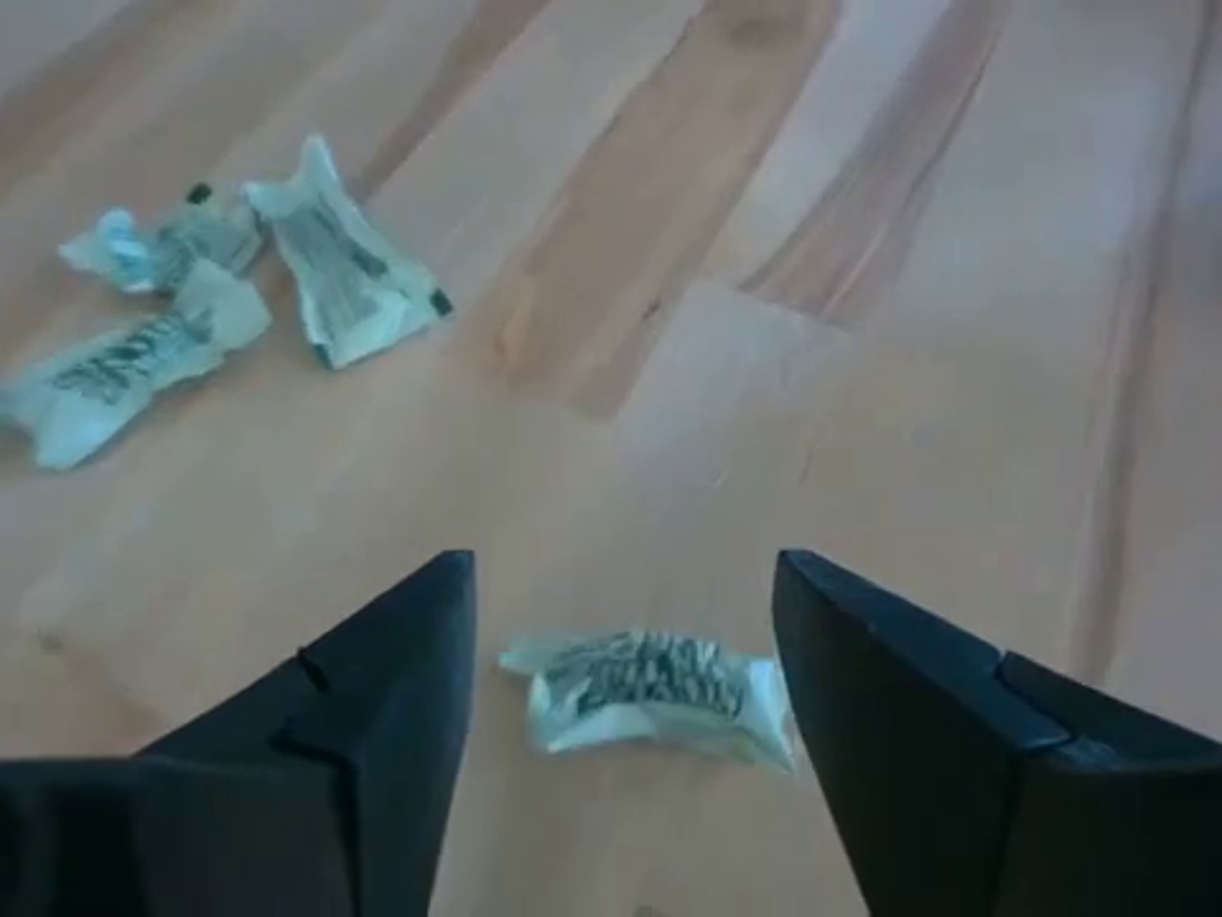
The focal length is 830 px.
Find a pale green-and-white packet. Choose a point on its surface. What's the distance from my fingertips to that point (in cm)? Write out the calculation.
Where the fingertips would meet: pixel (644, 598), depth: about 10.9 cm
Pale green-and-white packet: pixel (640, 683), depth: about 14.1 cm
Ahead = object depth - fingertip depth = 14.1 - 10.9 = 3.2 cm
Right of the fingertips: about 0.2 cm
Down from the fingertips: about 2.0 cm
Straight-line distance = sqrt(ahead^2 + right^2 + down^2) = sqrt(3.2^2 + 0.2^2 + 2.0^2) = 3.8 cm
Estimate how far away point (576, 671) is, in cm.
14.3
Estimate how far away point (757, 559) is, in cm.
16.0
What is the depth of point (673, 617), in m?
0.154
